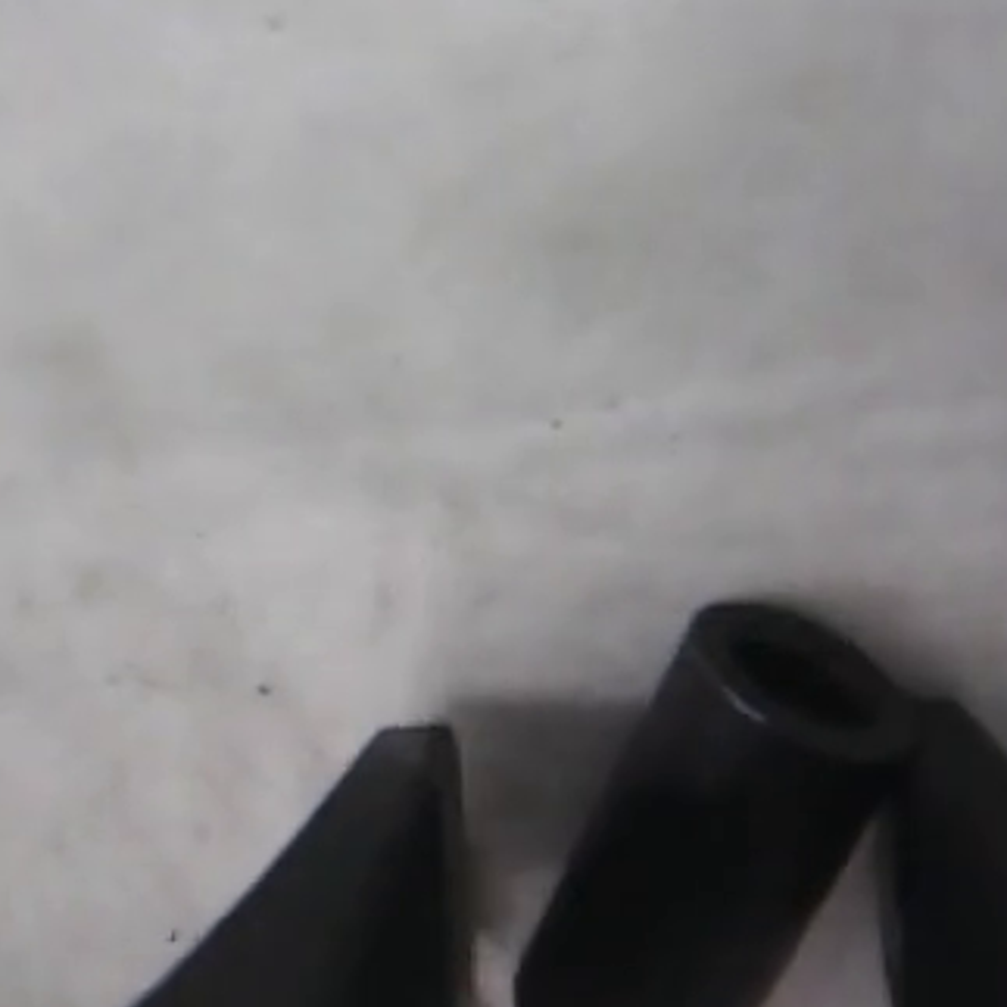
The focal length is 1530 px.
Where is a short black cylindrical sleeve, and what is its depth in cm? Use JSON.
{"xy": [712, 855], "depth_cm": 10.9}
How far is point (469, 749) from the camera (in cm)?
12.9
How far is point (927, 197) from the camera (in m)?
0.113
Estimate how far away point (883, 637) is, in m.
0.123
